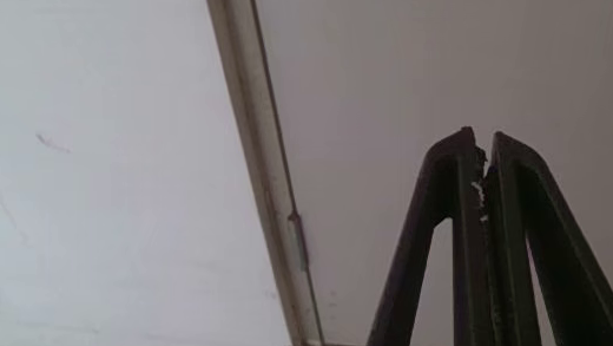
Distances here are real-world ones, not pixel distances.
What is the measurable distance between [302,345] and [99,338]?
0.306 meters

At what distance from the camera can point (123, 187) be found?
910mm

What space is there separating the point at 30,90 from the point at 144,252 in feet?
0.852

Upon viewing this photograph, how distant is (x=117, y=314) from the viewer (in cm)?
112.3

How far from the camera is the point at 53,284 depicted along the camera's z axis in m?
1.098

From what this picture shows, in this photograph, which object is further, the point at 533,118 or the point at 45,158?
the point at 45,158

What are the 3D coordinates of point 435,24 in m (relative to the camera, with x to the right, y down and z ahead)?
(0.118, -0.136, 0.693)

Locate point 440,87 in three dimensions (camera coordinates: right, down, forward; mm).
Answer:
(131, -84, 743)

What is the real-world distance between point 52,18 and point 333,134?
28.8 cm

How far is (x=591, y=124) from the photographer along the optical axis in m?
0.733

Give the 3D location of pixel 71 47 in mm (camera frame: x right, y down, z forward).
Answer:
(-220, -119, 773)

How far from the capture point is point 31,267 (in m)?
1.078

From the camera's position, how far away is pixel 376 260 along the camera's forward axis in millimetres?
959

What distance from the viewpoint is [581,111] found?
726 millimetres

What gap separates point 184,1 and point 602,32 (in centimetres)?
37.2

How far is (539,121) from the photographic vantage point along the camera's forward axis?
0.745 metres

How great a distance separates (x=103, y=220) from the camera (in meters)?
0.964

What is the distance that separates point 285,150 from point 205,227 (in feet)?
0.505

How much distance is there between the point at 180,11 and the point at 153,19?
3.0 centimetres

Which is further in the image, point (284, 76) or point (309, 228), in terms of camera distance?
point (309, 228)
